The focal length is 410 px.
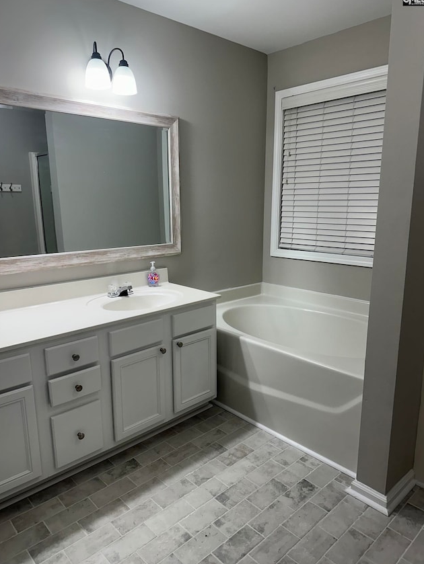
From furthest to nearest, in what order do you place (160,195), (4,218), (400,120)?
(160,195)
(4,218)
(400,120)

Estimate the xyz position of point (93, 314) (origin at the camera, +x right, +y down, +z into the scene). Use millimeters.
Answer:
(-581, 158, 1992)

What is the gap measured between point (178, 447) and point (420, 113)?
75.5 inches

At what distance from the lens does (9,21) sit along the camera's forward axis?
1.90 m

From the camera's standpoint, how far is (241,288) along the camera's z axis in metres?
3.24

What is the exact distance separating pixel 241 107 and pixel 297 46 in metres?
0.57

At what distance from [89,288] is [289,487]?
1.47 m

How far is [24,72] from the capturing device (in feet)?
6.50

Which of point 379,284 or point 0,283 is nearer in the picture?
point 379,284

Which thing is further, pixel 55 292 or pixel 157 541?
pixel 55 292

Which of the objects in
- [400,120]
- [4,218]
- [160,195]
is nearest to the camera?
[400,120]

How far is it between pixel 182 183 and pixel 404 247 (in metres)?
1.60

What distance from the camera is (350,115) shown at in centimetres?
272

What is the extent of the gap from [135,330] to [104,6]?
5.76 ft

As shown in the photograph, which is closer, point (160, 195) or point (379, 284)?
point (379, 284)

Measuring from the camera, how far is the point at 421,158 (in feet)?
4.94

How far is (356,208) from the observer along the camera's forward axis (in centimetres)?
278

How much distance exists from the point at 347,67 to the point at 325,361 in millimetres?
1921

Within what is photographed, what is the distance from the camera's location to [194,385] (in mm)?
2356

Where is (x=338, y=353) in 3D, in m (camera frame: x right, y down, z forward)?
(0.89, 0.51, 2.87)

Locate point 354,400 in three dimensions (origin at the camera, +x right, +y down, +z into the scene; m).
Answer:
(0.68, 0.57, 1.95)

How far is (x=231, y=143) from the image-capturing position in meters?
2.98

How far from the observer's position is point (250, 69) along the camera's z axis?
299 centimetres
